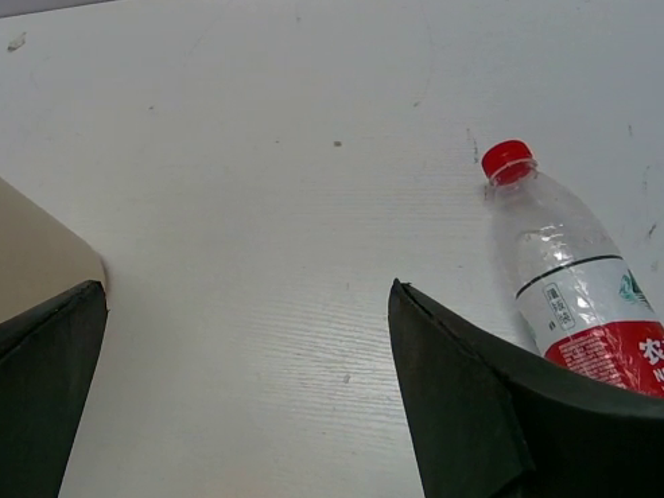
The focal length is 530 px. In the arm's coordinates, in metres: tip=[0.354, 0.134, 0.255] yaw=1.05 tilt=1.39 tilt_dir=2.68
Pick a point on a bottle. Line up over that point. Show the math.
Bottle: at (589, 315)
Going straight down, the gripper lands at: (375, 425)
Offset right in the picture ≈ 0.128 m
Offset up in the picture ≈ 0.041 m
Picture right, in the arm's axes = (cos(yaw), sin(yaw)) = (cos(1.05), sin(1.05)) = (0.498, 0.867)
Picture up, in the arm's axes = (-sin(yaw), cos(yaw)) = (-0.867, 0.498)
Move = offset right * picture right + offset up * picture up = 0.128 * (0.498, 0.867) + 0.041 * (-0.867, 0.498) = (0.028, 0.131) m
Goal = tip + move = (0.354, 0.134) + (0.028, 0.131) = (0.382, 0.265) m
Distance to move = sqrt(0.028^2 + 0.131^2) = 0.134 m
Lined up to begin with (within 0.02 m)? 0.134 >= 0.02, so no
